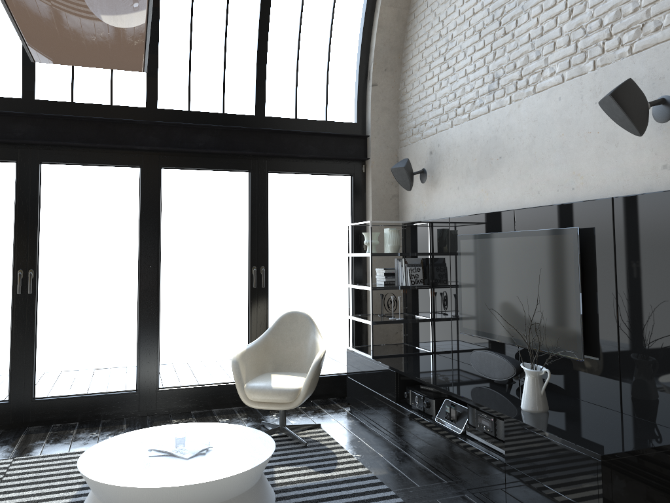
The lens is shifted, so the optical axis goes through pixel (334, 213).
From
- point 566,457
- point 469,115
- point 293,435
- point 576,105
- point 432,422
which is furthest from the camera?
point 469,115

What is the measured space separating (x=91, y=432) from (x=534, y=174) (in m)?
3.97

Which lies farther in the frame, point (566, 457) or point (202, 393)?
point (202, 393)

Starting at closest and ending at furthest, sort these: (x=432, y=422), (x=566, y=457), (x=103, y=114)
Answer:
(x=566, y=457), (x=432, y=422), (x=103, y=114)

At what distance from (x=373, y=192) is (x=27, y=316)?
334 centimetres

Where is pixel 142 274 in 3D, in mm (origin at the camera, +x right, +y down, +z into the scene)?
(-1738, 549, 5222)

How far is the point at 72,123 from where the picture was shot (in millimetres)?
5081

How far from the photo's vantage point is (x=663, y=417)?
289 centimetres

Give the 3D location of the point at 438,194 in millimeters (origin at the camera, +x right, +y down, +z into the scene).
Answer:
(929, -177, 5220)

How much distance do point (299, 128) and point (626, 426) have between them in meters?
3.93

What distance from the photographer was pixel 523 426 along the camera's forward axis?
2.96 meters

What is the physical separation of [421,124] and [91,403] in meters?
3.90

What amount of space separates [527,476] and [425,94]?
354cm

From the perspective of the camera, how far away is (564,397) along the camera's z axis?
348cm

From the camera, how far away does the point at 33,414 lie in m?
4.85

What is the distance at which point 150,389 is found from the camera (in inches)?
204

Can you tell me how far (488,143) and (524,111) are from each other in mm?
467

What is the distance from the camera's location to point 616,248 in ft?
10.4

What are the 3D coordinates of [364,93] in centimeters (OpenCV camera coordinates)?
(30, -125, 603)

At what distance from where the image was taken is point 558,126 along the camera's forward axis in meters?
3.76

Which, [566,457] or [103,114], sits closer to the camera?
[566,457]

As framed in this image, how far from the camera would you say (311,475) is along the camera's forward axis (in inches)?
146

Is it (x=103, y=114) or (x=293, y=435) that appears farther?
(x=103, y=114)
